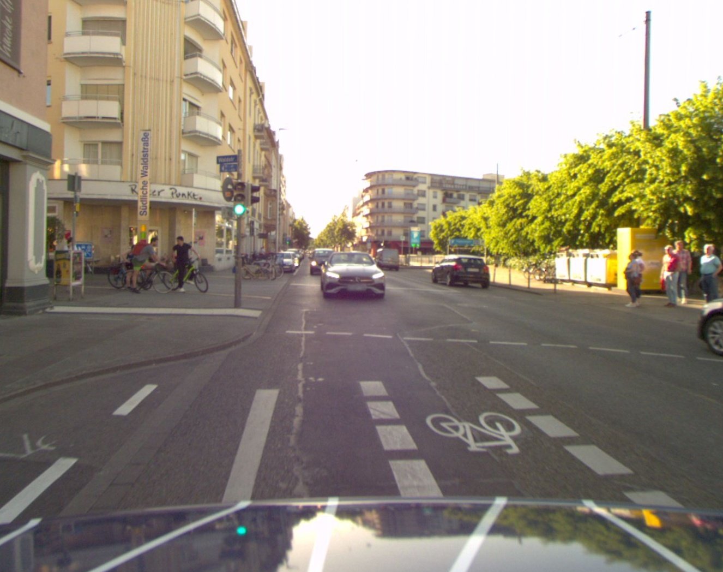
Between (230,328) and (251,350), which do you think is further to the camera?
(230,328)

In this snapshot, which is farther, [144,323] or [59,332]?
[144,323]

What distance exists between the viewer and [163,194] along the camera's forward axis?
74.8ft

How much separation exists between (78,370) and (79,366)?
7.8 inches

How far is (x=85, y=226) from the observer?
24379mm

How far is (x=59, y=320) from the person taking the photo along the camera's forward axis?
9715 millimetres

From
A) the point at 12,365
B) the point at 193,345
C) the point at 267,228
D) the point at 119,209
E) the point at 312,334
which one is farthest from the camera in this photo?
the point at 267,228

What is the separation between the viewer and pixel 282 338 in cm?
917

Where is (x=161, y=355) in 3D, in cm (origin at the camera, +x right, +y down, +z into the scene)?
(-316, 101, 722)

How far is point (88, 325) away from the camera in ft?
30.4

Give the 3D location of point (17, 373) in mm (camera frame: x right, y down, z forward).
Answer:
(-4405, 1072, 5905)

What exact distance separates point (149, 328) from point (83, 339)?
1458 millimetres

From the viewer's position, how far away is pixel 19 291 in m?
9.11

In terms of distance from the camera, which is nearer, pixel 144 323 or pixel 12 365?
pixel 12 365

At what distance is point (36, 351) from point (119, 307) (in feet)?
16.7

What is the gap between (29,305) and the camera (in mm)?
9366

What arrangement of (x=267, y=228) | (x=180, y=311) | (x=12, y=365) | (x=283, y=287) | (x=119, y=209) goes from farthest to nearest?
1. (x=267, y=228)
2. (x=119, y=209)
3. (x=283, y=287)
4. (x=180, y=311)
5. (x=12, y=365)

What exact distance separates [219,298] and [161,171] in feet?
43.9

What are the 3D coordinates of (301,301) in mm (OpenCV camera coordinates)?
(-2178, 437, 14725)

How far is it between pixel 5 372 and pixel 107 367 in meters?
1.17

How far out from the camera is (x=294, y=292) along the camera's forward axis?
17237 millimetres

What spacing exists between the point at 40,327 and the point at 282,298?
24.3ft

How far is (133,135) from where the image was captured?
939 inches
